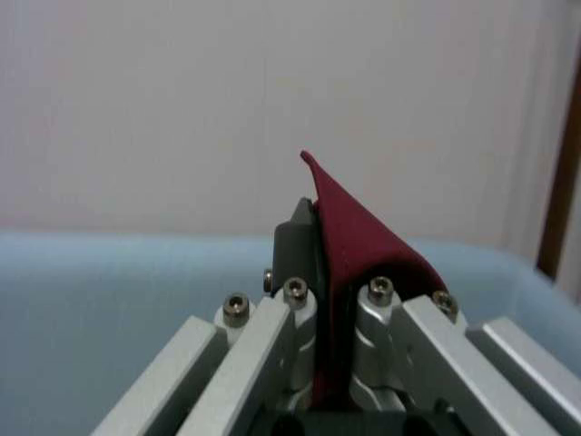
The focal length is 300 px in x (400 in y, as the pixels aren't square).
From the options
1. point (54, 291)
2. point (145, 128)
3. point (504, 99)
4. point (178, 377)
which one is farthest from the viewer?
point (504, 99)

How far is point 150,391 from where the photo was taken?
61mm

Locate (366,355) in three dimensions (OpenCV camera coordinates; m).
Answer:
(0.024, 0.031, 0.090)

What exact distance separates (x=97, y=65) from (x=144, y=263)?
0.953 ft

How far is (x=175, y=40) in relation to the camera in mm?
551

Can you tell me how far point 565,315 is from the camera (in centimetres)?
60.8

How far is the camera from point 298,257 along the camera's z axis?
0.103 m

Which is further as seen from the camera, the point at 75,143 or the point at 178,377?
the point at 75,143

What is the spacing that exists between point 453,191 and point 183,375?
32.54 inches

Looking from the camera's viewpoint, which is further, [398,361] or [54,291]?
[54,291]

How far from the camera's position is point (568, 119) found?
2.496 feet

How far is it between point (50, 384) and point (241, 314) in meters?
0.553

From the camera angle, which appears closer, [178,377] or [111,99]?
[178,377]

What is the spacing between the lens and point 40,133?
1.728 feet

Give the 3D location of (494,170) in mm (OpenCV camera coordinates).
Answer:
(549, -100, 764)

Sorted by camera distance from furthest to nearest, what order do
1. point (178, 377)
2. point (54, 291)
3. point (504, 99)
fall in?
point (504, 99), point (54, 291), point (178, 377)

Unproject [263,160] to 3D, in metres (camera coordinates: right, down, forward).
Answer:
(-0.050, -0.097, 0.631)

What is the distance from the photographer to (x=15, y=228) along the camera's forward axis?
546mm

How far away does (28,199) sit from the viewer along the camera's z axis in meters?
0.541

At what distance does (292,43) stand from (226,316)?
59.5 centimetres

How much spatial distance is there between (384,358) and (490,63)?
2.767 ft

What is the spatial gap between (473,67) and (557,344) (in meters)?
0.498

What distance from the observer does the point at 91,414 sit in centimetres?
47.9
